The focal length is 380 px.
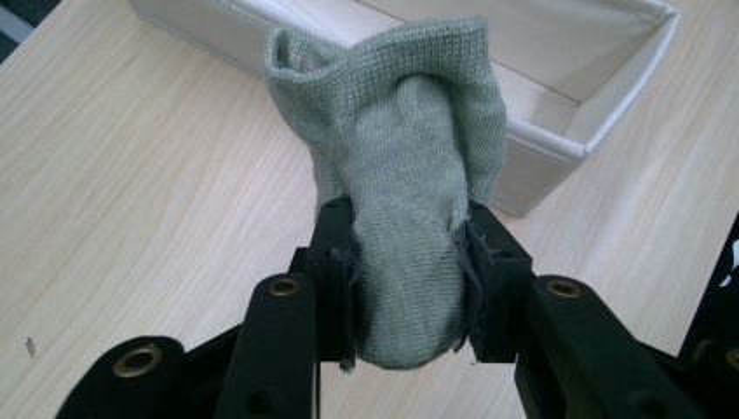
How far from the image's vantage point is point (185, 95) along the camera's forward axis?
0.328 m

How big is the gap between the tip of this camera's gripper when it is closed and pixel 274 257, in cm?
18.9

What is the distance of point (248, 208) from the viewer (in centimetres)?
29.4

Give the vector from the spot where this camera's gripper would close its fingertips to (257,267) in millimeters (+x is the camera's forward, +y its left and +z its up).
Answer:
(167, 93, -36)

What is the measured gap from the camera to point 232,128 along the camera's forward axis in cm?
31.5

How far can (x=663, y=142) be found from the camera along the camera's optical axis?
28.0 cm

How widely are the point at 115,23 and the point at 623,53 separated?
42.4cm

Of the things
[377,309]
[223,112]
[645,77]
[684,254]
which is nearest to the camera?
[377,309]

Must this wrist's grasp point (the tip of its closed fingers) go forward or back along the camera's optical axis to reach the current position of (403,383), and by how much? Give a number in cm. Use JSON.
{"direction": "forward", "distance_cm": 13.7}

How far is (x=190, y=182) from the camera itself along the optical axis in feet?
1.000

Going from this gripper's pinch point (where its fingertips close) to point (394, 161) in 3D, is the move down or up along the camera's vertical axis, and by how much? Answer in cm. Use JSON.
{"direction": "up", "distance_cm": 2.0}

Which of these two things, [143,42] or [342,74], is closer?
[342,74]

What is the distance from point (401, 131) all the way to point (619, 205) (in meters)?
0.245

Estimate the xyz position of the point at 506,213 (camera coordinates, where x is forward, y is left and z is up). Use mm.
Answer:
(275, -99, -3)

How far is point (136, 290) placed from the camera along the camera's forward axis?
284mm

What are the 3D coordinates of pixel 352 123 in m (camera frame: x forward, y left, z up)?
(0.100, 0.004, 0.023)

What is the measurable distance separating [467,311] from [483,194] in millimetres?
42

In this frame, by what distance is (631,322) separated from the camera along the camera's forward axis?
24.9 centimetres

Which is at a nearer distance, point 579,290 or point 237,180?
point 579,290

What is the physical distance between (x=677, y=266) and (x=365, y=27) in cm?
29.5

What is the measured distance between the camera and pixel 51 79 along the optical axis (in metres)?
0.347

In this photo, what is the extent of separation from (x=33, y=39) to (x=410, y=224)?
0.461 metres

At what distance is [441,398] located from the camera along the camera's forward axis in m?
0.246

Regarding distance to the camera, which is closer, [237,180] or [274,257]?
[274,257]

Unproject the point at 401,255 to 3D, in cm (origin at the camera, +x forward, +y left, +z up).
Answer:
(8.7, -0.7, -1.1)

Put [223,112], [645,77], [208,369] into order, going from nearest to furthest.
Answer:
[208,369] < [645,77] < [223,112]

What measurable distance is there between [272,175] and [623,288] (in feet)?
0.871
